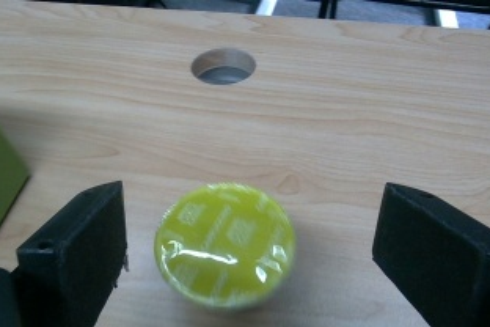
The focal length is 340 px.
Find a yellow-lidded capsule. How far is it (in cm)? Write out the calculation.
Pixel: (225, 242)
Edge pixels: (179, 292), (272, 198)
Apparent size = sqrt((272 - 179)^2 + (292 - 198)^2) = 132 px
Physical size: about 4.9 cm
Distance = focal length * physical size / apparent size = 340 * 4.9 / 132 = 12.6 cm
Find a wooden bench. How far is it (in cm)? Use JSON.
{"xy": [387, 118], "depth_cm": 21.7}
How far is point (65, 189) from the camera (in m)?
0.196
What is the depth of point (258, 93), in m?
0.240
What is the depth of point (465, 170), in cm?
18.7
